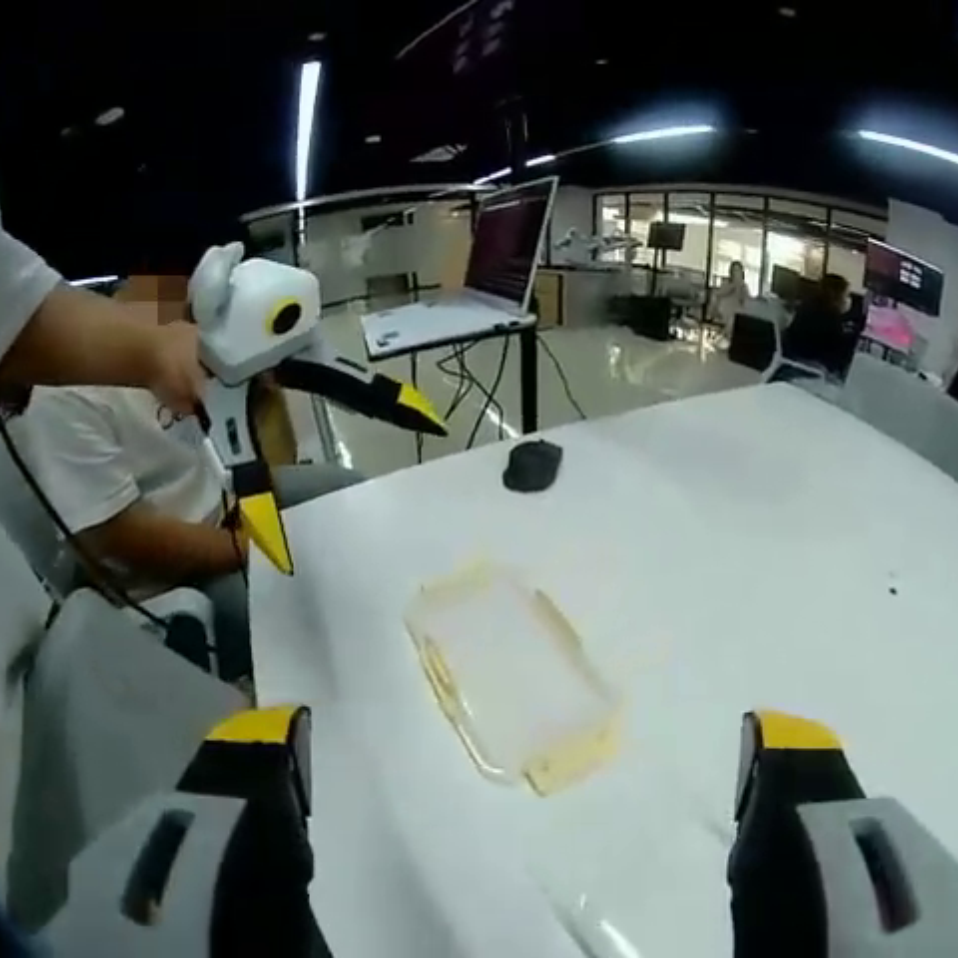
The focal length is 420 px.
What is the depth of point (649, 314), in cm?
454.8
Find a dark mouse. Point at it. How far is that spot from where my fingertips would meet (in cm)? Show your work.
Where the fingertips would meet: pixel (554, 681), depth ≈ 12.8 cm
Dark mouse: pixel (533, 462), depth ≈ 49.4 cm
Ahead = object depth - fingertip depth = 49.4 - 12.8 = 36.6 cm
Right of the fingertips ≈ 0.6 cm
Down from the fingertips ≈ -11.1 cm
Distance = √(ahead² + right² + down²) = √(36.6² + 0.6² + (-11.1)²) = 38.3 cm
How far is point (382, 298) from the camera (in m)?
5.213
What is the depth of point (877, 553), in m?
0.383
